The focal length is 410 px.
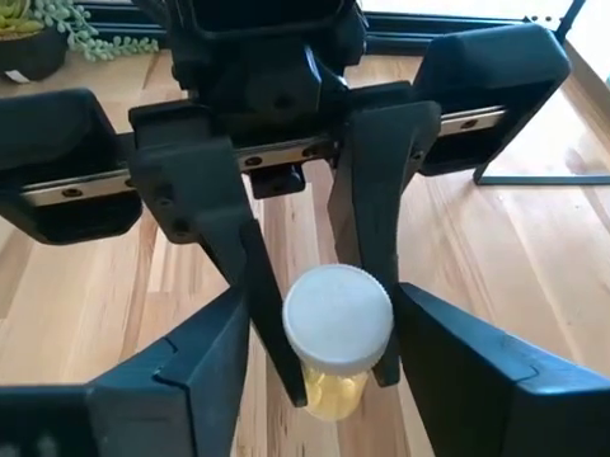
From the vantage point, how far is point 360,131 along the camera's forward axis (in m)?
0.124

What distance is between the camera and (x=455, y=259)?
34.3 cm

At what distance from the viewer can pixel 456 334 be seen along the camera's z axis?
2.99 inches

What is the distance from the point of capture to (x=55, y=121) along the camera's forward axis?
0.113 m

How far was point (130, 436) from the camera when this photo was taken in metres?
0.040

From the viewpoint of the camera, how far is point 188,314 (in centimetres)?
29.1

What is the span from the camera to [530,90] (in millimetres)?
132

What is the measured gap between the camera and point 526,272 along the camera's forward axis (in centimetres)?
34.2

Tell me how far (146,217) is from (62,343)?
11.5 centimetres

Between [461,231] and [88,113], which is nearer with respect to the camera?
[88,113]

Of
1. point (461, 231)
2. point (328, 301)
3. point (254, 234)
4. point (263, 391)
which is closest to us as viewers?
point (328, 301)

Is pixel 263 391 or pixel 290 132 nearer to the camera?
pixel 290 132

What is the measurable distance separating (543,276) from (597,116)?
263 millimetres

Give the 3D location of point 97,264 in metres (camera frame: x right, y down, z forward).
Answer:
(-0.159, 0.028, 0.307)

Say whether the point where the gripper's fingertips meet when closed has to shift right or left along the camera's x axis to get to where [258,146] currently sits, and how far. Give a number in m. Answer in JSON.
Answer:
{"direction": "left", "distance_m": 0.022}

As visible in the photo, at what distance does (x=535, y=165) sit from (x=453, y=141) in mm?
326

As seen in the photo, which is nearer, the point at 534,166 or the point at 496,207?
the point at 496,207

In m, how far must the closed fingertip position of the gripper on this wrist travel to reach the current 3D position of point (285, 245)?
0.227

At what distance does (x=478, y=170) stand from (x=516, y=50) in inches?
11.37

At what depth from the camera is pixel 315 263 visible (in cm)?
32.8

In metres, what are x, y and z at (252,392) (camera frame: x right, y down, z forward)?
(-0.034, 0.106, 0.264)

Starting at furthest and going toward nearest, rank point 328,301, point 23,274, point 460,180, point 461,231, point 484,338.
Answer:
point 460,180 → point 461,231 → point 23,274 → point 328,301 → point 484,338

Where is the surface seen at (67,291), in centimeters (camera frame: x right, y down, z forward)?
(-17.3, 4.6, 29.2)

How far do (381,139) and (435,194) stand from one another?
10.94 inches

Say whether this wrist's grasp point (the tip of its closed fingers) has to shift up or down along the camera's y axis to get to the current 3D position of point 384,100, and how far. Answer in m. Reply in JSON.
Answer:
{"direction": "up", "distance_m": 0.061}

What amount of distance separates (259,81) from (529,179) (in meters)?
0.370

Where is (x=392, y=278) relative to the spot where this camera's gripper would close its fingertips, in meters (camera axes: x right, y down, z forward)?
(0.021, -0.003, 0.021)
